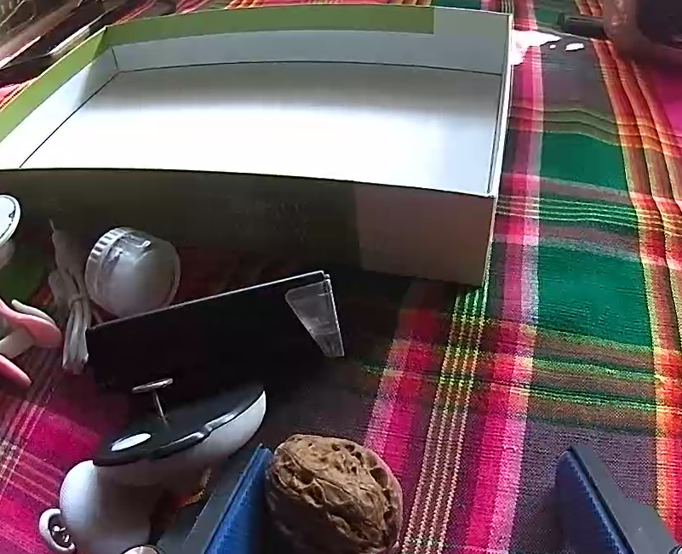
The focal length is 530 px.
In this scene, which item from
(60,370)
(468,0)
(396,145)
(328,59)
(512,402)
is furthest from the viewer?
(468,0)

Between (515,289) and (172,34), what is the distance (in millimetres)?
245

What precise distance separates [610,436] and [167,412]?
11.3cm

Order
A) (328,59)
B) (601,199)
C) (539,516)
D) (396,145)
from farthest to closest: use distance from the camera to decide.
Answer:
(328,59) > (396,145) > (601,199) > (539,516)

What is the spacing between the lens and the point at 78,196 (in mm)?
172

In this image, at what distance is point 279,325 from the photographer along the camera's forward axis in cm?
13.0

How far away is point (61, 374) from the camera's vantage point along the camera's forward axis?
0.150 m

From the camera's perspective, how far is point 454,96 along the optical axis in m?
0.231

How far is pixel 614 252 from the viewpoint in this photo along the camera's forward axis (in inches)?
6.24

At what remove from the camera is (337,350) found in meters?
0.136

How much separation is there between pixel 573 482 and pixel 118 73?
0.333 meters

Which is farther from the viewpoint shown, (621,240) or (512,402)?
(621,240)

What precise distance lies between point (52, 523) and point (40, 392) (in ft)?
0.169

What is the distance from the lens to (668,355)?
0.130 metres

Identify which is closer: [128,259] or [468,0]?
[128,259]

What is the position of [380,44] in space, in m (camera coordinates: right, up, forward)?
(0.017, 0.119, 0.250)

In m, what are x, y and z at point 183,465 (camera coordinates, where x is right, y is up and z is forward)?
(-0.035, -0.039, 0.104)

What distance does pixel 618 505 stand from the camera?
0.078 m

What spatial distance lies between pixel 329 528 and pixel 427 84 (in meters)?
0.209

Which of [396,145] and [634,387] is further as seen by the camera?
[396,145]

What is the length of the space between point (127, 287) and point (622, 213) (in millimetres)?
167

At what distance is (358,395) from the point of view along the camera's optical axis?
5.31 inches

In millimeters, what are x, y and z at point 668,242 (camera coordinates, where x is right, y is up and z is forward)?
(115, 15, 159)
